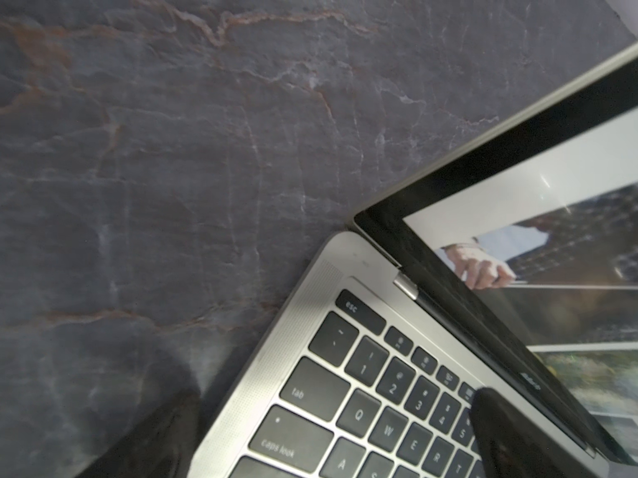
Q1. Before grasping the laptop at (530,274), what lateral and vertical alignment move is needed? No need to be exact.
A1. Approximately 71mm right and 35mm up.

Q2. Give the along-axis distance from the fingertip plane to the laptop at (530,274). No need to be exact.
A2. Something like 22mm.

